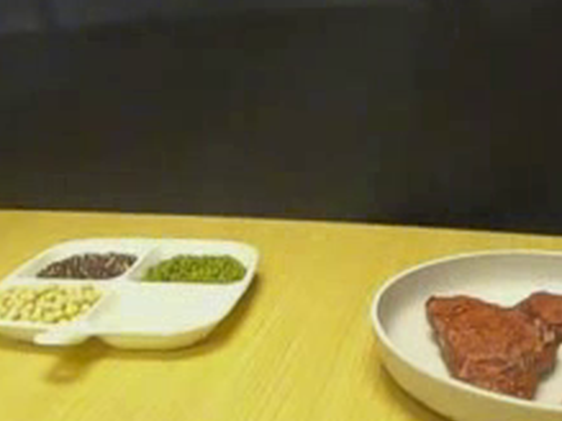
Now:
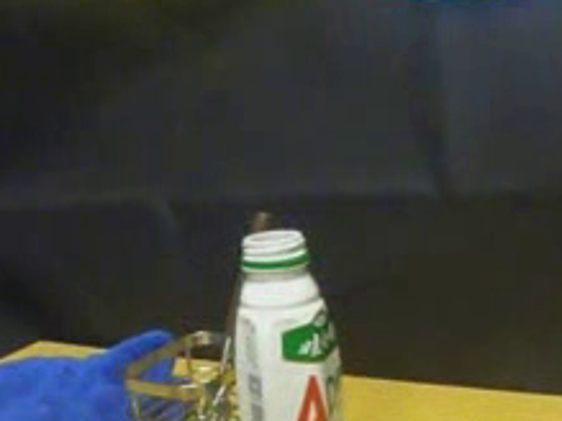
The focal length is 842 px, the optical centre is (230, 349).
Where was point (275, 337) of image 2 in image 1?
out of view
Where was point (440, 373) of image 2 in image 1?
[56, 201]
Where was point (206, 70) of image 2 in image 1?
out of view
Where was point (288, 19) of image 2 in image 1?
out of view
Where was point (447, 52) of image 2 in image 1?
out of view
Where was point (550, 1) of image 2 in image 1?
out of view
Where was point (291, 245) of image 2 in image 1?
out of view
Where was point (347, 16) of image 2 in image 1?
out of view
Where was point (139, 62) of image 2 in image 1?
out of view
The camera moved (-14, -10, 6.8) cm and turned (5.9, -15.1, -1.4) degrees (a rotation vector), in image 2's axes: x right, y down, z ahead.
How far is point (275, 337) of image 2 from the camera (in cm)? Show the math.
Match in image 1: out of view, so can't triangulate
Estimated depth ≈ 47.4 cm
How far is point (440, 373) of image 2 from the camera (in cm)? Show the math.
Match in image 1: (56, 201)
Lens distortion: too large to triangulate
Estimated depth ≈ 72.3 cm
